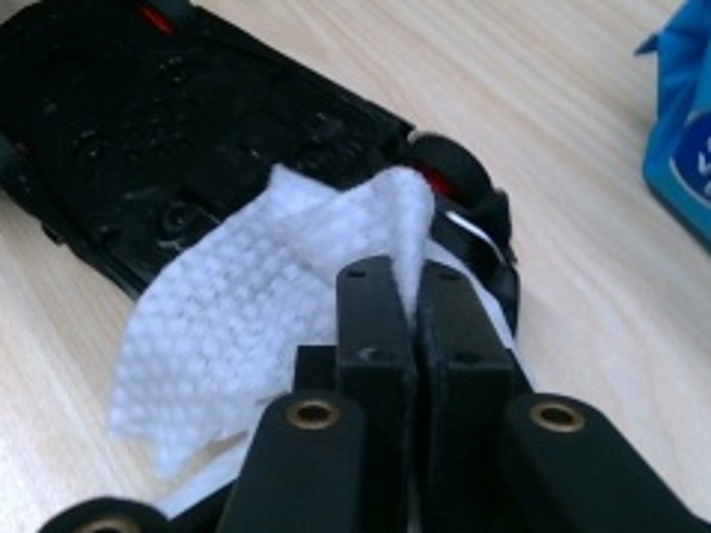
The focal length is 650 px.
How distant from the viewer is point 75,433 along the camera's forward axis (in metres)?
0.14

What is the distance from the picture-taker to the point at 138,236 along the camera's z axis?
135 millimetres

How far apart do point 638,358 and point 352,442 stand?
0.367ft

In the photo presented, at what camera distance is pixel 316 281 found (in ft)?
0.36

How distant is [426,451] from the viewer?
79 mm

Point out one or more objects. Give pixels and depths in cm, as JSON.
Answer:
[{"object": "white wet wipe", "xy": [269, 305], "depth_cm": 11.1}]

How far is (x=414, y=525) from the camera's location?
82mm

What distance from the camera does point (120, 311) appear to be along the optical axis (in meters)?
0.16

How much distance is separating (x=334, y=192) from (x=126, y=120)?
0.06 metres

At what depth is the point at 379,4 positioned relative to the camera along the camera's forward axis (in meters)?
0.23

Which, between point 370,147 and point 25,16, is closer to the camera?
point 370,147

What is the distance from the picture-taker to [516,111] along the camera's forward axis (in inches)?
7.82

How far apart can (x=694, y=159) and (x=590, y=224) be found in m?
0.03

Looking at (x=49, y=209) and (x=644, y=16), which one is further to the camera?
(x=644, y=16)

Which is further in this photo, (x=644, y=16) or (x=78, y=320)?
(x=644, y=16)

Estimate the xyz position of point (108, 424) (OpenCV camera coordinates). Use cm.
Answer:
(-5.5, 3.5, 14.1)

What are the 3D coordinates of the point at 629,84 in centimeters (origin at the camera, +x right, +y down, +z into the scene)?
(8.6, -5.7, 20.7)

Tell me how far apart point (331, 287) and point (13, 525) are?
0.09 metres
